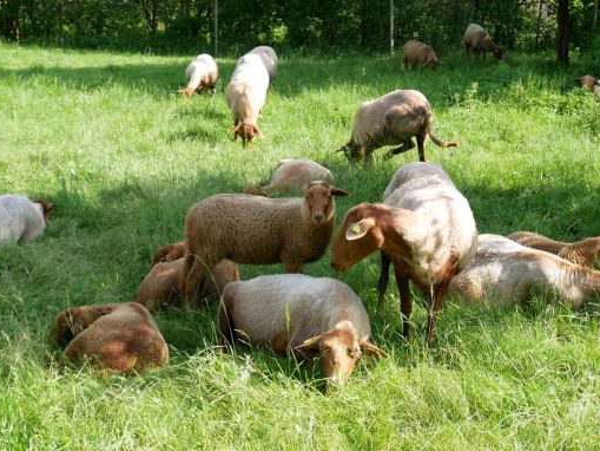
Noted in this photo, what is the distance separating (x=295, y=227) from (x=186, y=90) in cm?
840

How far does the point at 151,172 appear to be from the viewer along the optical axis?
8.49 m

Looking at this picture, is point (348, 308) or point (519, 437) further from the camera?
point (348, 308)

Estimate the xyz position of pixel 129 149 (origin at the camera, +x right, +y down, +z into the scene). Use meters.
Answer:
(-2.29, -1.02, 9.68)

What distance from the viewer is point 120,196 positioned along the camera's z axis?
7.87 metres

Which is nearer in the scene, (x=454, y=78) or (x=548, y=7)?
(x=454, y=78)

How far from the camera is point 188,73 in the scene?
14.5 meters

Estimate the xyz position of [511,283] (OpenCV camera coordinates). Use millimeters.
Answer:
(1610, 445, 5514)

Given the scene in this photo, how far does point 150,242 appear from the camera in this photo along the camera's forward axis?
6634mm

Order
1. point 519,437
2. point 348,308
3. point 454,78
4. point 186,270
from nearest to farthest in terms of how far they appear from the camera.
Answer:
point 519,437 < point 348,308 < point 186,270 < point 454,78

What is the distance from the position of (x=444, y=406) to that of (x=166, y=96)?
10259mm

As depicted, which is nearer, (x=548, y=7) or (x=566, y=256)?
(x=566, y=256)

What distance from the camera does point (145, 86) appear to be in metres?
14.0

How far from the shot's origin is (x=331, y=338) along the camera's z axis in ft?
13.6

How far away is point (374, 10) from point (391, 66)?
20.2 feet

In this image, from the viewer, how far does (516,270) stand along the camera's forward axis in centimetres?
555

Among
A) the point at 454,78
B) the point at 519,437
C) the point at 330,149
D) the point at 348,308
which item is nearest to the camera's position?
the point at 519,437

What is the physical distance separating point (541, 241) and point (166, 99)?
822 centimetres

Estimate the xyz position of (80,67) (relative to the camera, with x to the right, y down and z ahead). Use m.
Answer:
(-5.18, -3.72, 17.07)

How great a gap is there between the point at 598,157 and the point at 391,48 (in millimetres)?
11286

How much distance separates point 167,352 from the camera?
461cm

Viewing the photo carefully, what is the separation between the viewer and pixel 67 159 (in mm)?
9151

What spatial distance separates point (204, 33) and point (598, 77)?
14.3 metres
